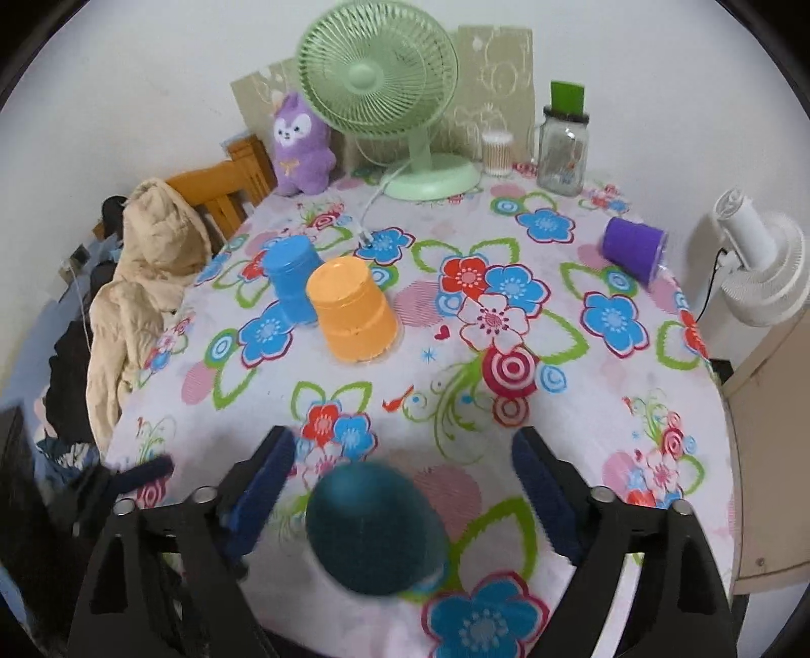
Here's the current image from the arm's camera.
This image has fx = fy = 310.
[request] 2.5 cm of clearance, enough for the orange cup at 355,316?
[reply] Nope
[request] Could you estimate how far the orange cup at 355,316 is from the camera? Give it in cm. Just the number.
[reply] 24.4
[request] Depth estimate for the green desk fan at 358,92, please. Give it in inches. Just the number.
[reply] 11.2
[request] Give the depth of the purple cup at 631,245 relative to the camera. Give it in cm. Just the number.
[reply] 26.3
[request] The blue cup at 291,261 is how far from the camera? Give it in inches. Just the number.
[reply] 10.5
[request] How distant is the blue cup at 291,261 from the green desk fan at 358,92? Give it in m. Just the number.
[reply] 0.238
